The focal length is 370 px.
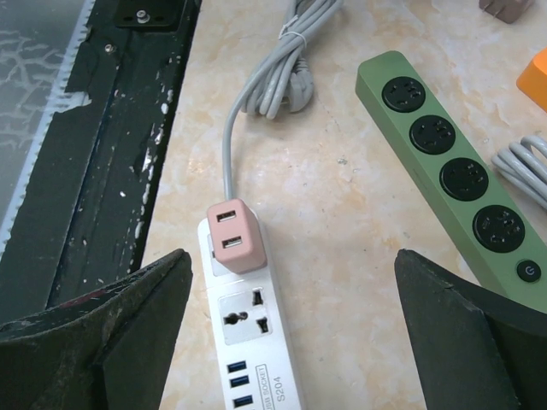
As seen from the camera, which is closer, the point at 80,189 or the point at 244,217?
the point at 244,217

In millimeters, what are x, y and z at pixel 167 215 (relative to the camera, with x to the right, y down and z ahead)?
(-92, 9, 333)

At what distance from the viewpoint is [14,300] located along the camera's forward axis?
0.319 metres

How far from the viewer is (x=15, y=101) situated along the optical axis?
0.397 meters

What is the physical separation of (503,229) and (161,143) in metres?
0.303

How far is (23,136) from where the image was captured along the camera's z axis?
380mm

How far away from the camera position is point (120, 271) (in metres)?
0.319

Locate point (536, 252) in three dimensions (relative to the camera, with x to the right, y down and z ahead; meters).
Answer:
(0.187, 0.034, 0.245)

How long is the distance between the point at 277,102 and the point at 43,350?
28.0 centimetres

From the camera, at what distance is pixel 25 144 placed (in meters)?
0.376

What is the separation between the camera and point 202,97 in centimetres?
37.4

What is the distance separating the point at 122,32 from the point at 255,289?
32.6 centimetres

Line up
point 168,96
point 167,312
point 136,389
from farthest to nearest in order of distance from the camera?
point 168,96
point 167,312
point 136,389

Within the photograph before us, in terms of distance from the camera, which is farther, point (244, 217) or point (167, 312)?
point (244, 217)

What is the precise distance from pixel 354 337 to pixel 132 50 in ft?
1.185

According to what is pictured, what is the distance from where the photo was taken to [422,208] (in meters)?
0.299

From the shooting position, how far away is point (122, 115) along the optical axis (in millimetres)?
376

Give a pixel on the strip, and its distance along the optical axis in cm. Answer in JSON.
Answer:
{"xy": [250, 342], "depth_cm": 25.4}

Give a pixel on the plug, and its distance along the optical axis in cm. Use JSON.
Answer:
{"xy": [235, 237], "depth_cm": 23.4}
